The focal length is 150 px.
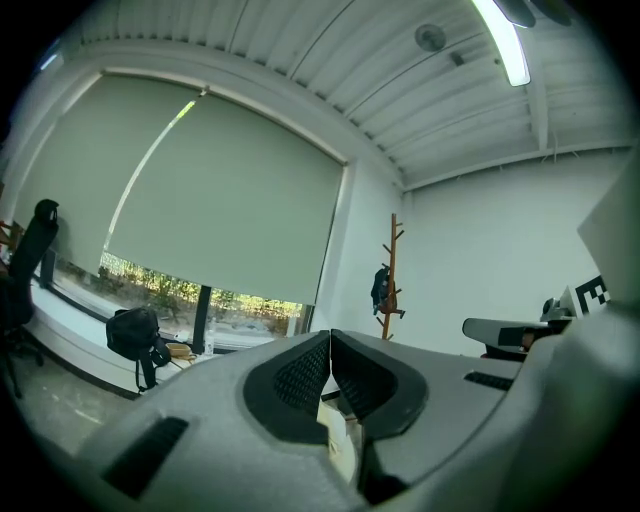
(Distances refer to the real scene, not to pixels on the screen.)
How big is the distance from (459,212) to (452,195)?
11.07 inches

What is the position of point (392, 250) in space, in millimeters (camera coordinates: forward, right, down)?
(995, 472, -47)

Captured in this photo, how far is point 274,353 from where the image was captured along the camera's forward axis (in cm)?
7.4

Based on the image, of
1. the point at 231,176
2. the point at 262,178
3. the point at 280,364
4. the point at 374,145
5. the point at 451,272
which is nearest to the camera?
the point at 280,364

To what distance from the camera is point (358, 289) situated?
4.673 feet

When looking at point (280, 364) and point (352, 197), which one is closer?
point (280, 364)

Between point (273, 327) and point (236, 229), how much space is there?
912 mm

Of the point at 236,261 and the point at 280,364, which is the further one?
the point at 236,261

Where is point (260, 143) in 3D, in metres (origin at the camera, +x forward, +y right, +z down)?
(1.109, -0.567, -1.018)

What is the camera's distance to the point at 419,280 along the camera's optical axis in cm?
164.0

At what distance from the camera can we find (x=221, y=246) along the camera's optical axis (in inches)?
37.33

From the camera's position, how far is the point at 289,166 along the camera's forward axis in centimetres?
127.0

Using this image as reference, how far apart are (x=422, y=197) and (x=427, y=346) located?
194.9 centimetres

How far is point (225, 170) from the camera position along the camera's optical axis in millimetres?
957

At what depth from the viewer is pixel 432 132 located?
47.54 inches

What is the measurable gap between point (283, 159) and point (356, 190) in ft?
2.573

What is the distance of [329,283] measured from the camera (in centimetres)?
132.7
